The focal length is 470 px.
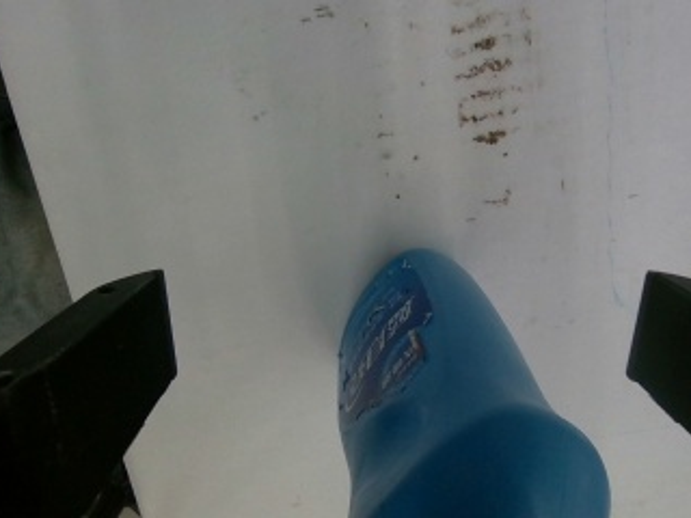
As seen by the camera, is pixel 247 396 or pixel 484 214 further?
pixel 247 396

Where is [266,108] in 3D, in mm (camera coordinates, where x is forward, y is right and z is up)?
(242, -40, 77)

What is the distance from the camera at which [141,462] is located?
0.29 metres

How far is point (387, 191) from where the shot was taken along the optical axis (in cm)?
25.1

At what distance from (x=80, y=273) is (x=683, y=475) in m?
0.39

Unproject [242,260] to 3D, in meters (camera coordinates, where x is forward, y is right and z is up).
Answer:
(0.262, -0.057, -0.001)

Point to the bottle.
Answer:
(461,430)

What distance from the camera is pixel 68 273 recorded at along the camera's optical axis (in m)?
0.27

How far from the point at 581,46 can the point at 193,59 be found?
0.642 feet

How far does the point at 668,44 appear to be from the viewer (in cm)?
23.1

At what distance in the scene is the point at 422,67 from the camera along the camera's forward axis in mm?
236

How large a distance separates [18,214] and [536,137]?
354 millimetres

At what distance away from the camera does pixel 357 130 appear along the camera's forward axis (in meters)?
0.24

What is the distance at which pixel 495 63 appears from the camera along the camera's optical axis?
0.771ft

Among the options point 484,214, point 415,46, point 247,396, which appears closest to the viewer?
point 415,46

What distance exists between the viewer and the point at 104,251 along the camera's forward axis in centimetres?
26.1

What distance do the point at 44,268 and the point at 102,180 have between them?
0.14 metres
